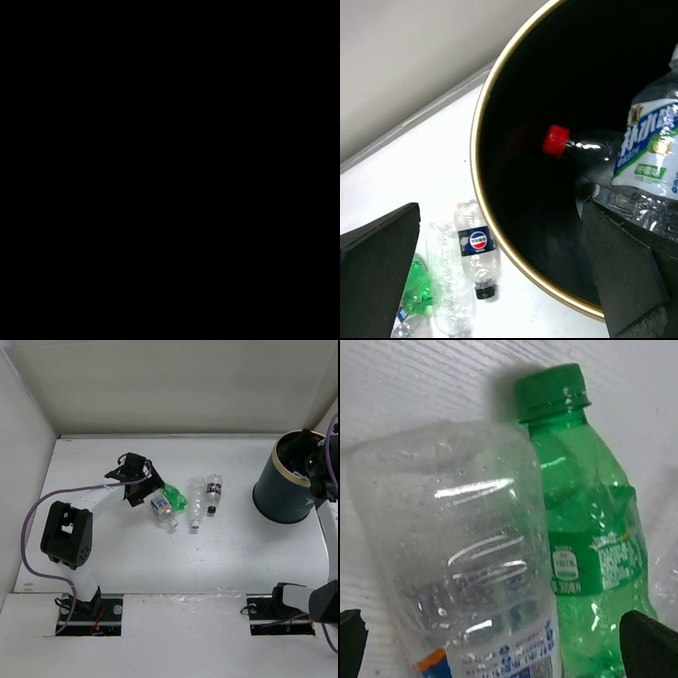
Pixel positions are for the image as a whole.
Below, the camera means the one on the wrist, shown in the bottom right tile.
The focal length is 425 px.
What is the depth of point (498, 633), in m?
0.16
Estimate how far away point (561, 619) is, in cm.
19.9
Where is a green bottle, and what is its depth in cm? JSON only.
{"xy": [586, 545], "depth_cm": 17.9}
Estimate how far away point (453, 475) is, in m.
0.13
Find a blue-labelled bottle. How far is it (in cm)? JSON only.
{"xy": [467, 620], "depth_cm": 15.3}
